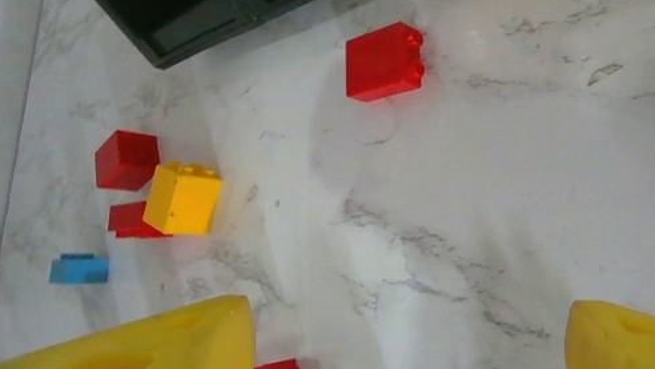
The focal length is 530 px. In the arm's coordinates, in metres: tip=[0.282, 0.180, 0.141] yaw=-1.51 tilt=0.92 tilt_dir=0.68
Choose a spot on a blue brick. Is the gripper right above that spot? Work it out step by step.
Blue brick: at (79, 265)
Spot straight below the gripper: (625, 297)
Offset right in the image: about -0.411 m
Offset up in the image: about 0.012 m
Image right, in the arm's axes = (cos(yaw), sin(yaw)) = (cos(-1.51), sin(-1.51)) = (0.061, -0.998)
Image up, in the arm's axes = (-sin(yaw), cos(yaw)) = (0.998, 0.061)
Move = offset right * image right + offset up * image up = -0.411 * (0.061, -0.998) + 0.012 * (0.998, 0.061) = (-0.013, 0.411) m
Goal = tip + move = (0.282, 0.180) + (-0.013, 0.411) = (0.269, 0.591) m
Length of the move = sqrt((-0.013)^2 + 0.411^2) = 0.411 m
Lined up (within 0.02 m)? 0.411 >= 0.02, so no
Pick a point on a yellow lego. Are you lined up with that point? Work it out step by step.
Yellow lego: at (181, 197)
Spot straight below the gripper: (625, 297)
Offset right in the image: about -0.260 m
Offset up in the image: about 0.054 m
Image right, in the arm's axes = (cos(yaw), sin(yaw)) = (cos(-1.51), sin(-1.51)) = (0.061, -0.998)
Image up, in the arm's axes = (-sin(yaw), cos(yaw)) = (0.998, 0.061)
Move = offset right * image right + offset up * image up = -0.260 * (0.061, -0.998) + 0.054 * (0.998, 0.061) = (0.038, 0.263) m
Goal = tip + move = (0.282, 0.180) + (0.038, 0.263) = (0.320, 0.443) m
Length of the move = sqrt(0.038^2 + 0.263^2) = 0.266 m
Lined up (within 0.02 m)? 0.266 >= 0.02, so no
